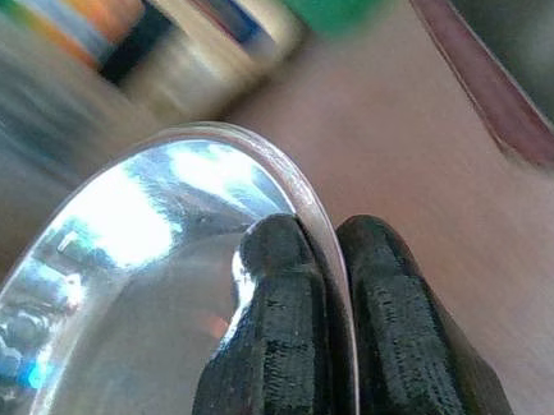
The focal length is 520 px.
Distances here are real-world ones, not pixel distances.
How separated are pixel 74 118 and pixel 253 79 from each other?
0.391 ft

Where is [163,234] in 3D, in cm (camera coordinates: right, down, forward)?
(-3.9, 0.9, 17.8)

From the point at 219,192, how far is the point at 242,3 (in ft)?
0.60

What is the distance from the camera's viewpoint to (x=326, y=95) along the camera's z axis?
27.6cm

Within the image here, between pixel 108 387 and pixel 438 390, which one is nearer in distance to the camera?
pixel 438 390

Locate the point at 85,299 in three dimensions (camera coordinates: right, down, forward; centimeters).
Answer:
(-7.5, 3.6, 20.2)

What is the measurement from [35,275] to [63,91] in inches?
4.72

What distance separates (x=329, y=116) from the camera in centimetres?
26.1

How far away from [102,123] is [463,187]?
0.670ft

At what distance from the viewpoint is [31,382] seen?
198 millimetres

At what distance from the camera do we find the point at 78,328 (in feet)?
0.66

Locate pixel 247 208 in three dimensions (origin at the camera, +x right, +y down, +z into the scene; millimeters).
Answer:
(-8, 0, 143)

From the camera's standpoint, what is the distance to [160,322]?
17.6 centimetres

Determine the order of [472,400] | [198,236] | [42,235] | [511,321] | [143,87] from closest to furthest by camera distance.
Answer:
[472,400]
[511,321]
[198,236]
[42,235]
[143,87]

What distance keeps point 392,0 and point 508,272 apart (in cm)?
19.4

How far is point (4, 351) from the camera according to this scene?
19.7 cm

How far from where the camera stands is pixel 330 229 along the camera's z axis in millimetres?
96

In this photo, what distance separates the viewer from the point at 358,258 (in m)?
0.08

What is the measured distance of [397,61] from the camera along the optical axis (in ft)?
0.80

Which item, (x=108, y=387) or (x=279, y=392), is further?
(x=108, y=387)

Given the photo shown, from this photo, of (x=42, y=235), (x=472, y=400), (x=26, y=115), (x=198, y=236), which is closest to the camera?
(x=472, y=400)

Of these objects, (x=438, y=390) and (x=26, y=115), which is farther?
(x=26, y=115)

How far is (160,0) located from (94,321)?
7.27 inches
